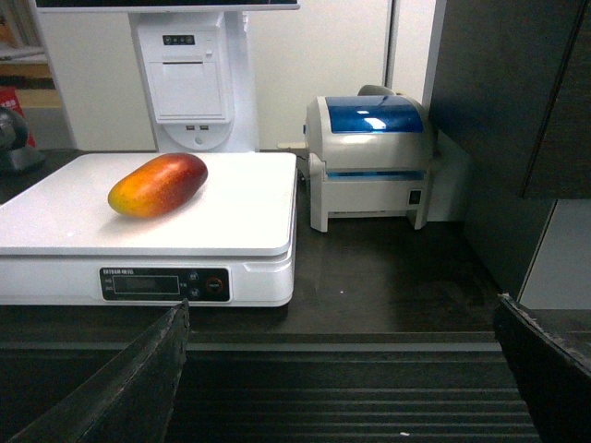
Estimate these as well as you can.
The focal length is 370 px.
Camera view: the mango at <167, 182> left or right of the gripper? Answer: Hmm, left.
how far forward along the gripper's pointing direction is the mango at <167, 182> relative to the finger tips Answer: Roughly 29.1 centimeters.
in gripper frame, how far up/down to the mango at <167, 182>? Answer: The gripper should go 8.6 centimeters down.
